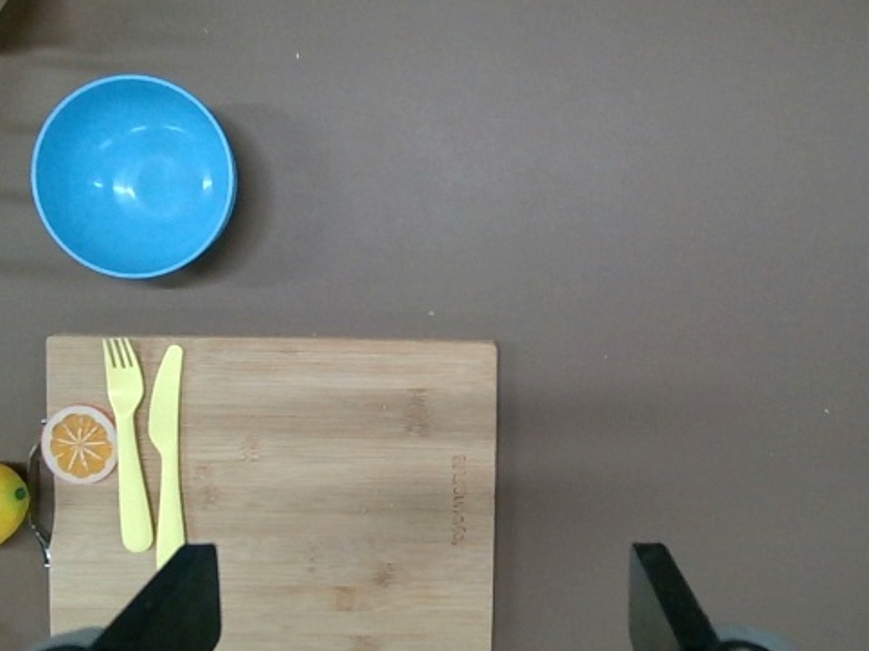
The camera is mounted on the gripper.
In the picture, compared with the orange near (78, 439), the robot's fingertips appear lower.
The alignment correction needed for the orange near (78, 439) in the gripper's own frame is 27.4 centimetres left and 7.1 centimetres down.
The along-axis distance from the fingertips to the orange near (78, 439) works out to 33.1 centimetres.
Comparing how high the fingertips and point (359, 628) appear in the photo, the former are higher.
